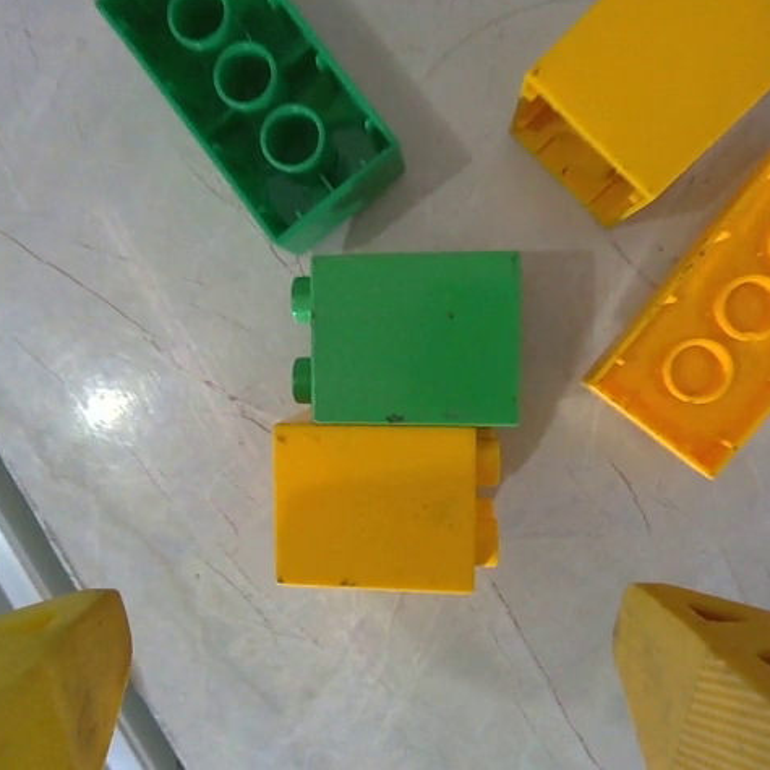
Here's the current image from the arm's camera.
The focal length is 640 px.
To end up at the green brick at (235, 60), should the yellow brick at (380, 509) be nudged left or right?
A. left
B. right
A
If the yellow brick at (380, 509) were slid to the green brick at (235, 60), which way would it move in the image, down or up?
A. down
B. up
B
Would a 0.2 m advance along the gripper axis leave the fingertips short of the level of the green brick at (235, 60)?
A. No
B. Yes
A
